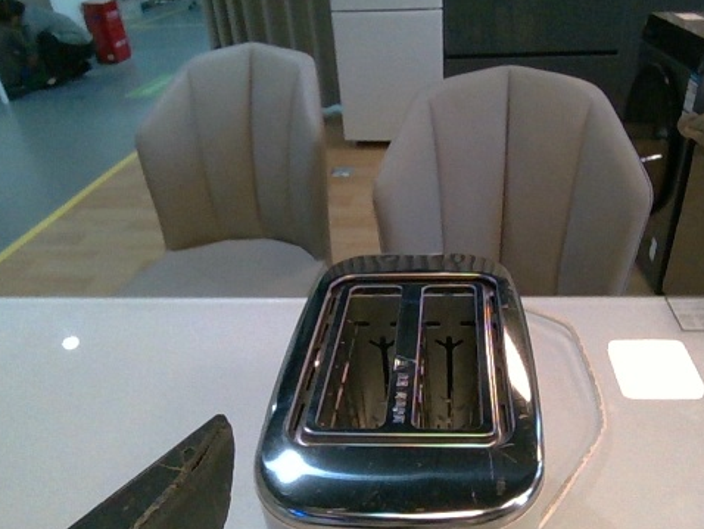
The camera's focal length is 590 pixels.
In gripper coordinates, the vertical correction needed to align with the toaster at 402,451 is 140 millimetres down.
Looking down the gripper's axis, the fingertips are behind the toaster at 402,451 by 144 millimetres.
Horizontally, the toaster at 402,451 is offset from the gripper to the left.
